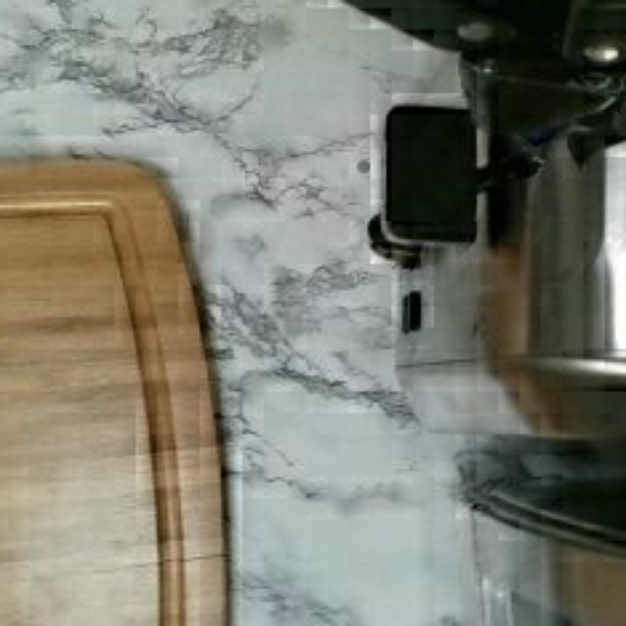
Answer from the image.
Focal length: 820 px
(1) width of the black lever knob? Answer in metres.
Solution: Approximately 0.025 meters
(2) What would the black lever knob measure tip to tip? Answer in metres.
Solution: Approximately 0.038 meters
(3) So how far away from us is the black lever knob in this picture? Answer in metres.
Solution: Approximately 0.227 meters
